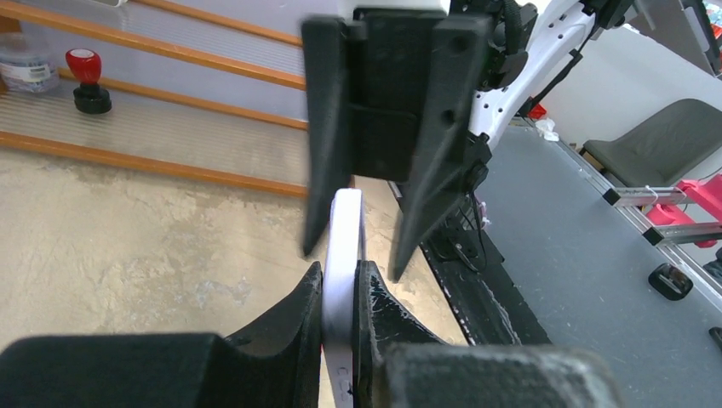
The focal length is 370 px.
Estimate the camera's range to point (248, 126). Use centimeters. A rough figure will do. Roughly 59 cm from the viewpoint.
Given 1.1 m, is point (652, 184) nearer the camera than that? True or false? false
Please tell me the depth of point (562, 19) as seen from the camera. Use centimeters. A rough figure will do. Close to 44 cm.
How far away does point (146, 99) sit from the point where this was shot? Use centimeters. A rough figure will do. Estimated at 56 cm.
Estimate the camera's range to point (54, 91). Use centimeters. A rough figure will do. Roughly 50 cm from the viewpoint.
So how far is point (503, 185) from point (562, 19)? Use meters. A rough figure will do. 0.32 m
